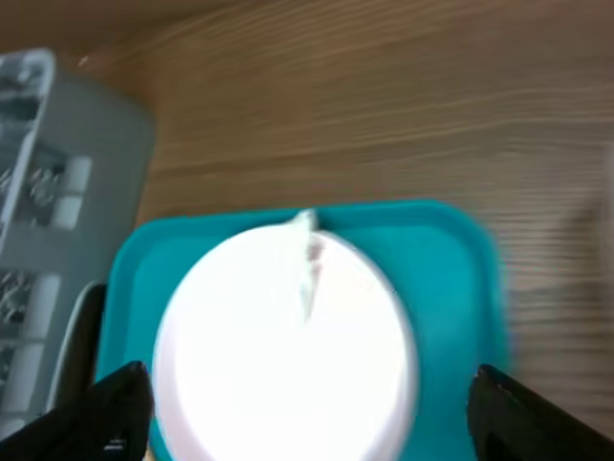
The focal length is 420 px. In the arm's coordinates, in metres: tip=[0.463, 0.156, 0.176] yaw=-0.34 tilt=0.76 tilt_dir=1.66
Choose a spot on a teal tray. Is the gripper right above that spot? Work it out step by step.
Teal tray: pixel (431, 248)
Spot straight below the gripper: (413, 357)
Gap right in the picture ~ 0.011 m
Gap up in the picture ~ 0.068 m
Picture right, in the arm's axes = (cos(yaw), sin(yaw)) = (cos(-0.34), sin(-0.34)) = (0.943, -0.333)
Picture up, in the arm's axes = (-sin(yaw), cos(yaw)) = (0.333, 0.943)
Move = gap right * picture right + gap up * picture up = 0.011 * (0.943, -0.333) + 0.068 * (0.333, 0.943) = (0.033, 0.060) m
Goal = tip + move = (0.463, 0.156) + (0.033, 0.060) = (0.496, 0.216) m
Length of the move = sqrt(0.033**2 + 0.060**2) = 0.068 m
Lined up (within 0.02 m)? 0.068 >= 0.02, so no
